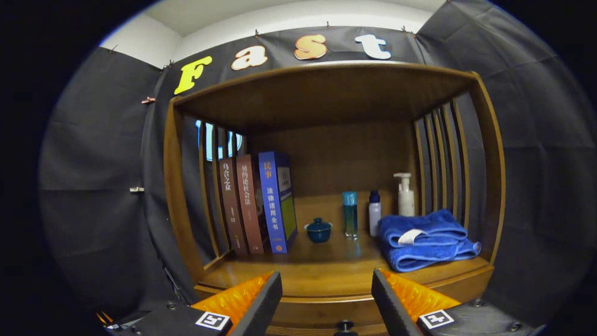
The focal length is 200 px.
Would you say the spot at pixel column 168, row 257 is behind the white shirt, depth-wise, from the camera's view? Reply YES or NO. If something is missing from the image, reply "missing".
missing
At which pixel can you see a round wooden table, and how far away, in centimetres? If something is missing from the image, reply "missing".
missing
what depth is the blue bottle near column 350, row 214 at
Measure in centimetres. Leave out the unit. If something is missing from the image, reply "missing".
53.2
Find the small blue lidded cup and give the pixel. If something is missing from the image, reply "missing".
column 319, row 230
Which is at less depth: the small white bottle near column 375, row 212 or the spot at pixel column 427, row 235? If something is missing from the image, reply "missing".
spot at pixel column 427, row 235
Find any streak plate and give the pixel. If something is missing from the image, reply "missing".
missing
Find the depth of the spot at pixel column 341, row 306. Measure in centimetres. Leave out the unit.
22.7
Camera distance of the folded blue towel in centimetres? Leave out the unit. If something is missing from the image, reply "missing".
31.4
